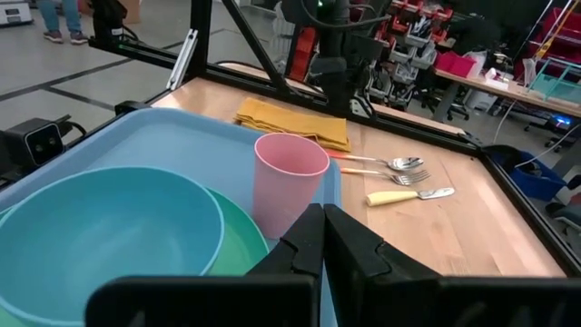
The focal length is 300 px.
The point at <387, 251> and the point at <31, 42>: how much farther off is the second one?
[A] 2.47 m [B] 3.96 m [C] 6.34 m
[A] 2.47 m
what is distance of the point at <298, 33> to the camera
[A] 3.18 m [B] 2.24 m
[B] 2.24 m
Which is nearer to us in this shot, the point at <479, 168> or the point at <470, 203>?
[A] the point at <470, 203> [B] the point at <479, 168>
[A] the point at <470, 203>
i need the depth for the point at <461, 273>
[A] 0.22 m [B] 0.37 m
[B] 0.37 m
